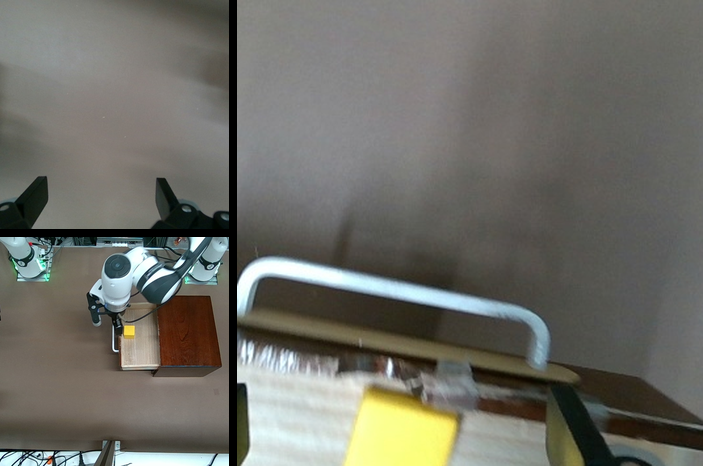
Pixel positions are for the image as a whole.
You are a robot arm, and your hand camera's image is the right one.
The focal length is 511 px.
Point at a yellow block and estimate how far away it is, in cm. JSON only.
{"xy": [400, 457], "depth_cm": 25.4}
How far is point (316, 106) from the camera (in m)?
0.396
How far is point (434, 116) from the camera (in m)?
0.400
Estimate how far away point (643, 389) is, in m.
0.295
